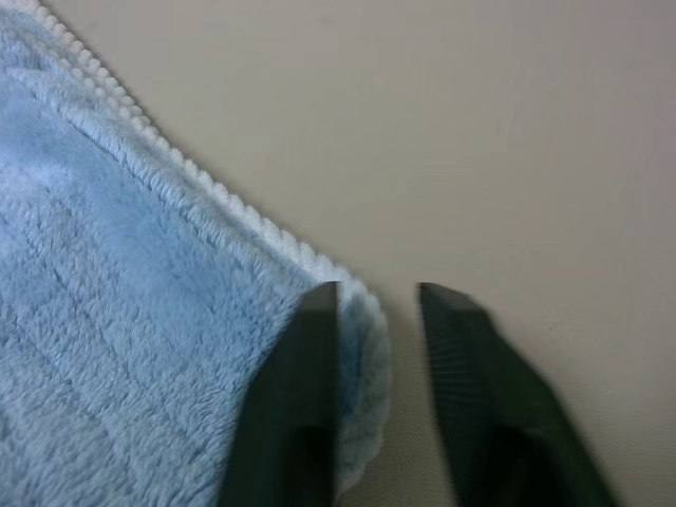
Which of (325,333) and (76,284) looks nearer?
(325,333)

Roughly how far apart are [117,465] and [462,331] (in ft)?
0.234

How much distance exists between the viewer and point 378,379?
9.2cm

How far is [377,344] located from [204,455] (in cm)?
4.3

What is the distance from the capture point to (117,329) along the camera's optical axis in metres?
0.096

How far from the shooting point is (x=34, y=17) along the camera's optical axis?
16.5cm

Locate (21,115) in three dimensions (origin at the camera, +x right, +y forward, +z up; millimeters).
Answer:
(-96, 126, 42)

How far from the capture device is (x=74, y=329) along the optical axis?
0.096m

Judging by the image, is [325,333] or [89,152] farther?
[89,152]

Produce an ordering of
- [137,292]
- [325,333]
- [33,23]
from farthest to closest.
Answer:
[33,23]
[137,292]
[325,333]

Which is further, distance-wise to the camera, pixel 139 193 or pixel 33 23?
pixel 33 23

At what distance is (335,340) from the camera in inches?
2.77

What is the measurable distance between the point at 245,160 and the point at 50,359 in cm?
7.9

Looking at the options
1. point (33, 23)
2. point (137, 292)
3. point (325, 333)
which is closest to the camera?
point (325, 333)

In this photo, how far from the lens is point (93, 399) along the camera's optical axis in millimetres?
88

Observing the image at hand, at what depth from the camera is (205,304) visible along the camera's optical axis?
0.098m

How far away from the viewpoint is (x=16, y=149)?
0.121 metres

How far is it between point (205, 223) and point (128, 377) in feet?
0.131

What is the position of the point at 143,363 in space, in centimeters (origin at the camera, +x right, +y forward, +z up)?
(-4.2, 9.2, -2.5)

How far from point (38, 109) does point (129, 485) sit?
114mm

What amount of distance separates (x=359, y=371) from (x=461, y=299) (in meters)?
0.027

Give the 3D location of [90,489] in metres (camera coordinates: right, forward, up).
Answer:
(-0.046, 0.078, -0.045)

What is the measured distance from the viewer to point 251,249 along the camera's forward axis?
10.2 centimetres
